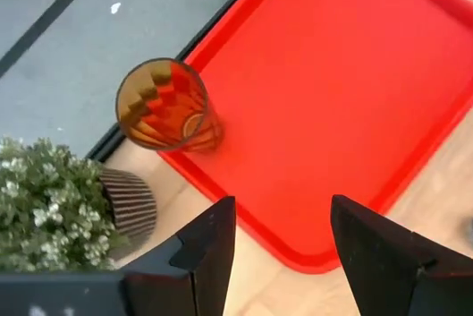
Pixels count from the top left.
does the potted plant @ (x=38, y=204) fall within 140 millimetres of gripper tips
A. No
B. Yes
A. No
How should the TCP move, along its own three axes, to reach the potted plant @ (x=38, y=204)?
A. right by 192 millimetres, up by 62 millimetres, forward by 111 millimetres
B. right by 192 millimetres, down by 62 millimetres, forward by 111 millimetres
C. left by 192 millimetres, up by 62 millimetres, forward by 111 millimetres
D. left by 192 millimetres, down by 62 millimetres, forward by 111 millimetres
D. left by 192 millimetres, down by 62 millimetres, forward by 111 millimetres
